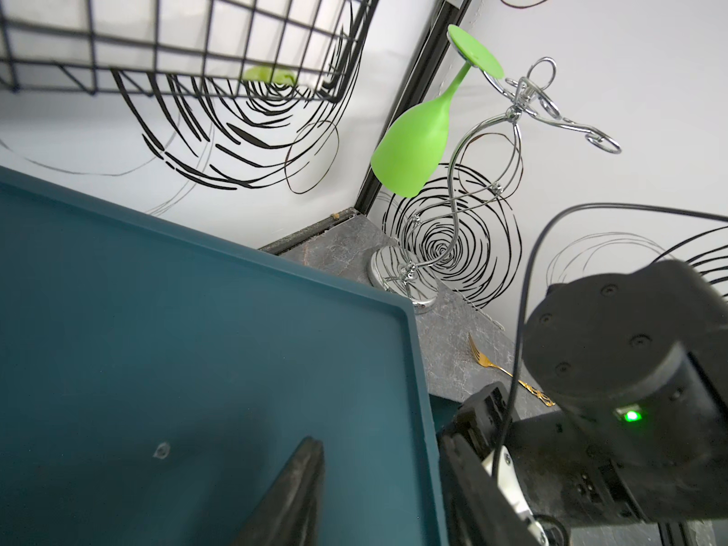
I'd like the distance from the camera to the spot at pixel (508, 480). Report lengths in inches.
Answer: 6.8 in.
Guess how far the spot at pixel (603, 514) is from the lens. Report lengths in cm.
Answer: 14.9 cm.
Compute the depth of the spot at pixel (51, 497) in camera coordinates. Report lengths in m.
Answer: 0.094 m.
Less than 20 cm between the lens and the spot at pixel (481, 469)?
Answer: Yes.
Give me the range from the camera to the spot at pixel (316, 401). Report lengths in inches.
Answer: 5.4 in.
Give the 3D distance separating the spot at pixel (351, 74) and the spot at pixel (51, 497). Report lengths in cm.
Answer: 49.5 cm.
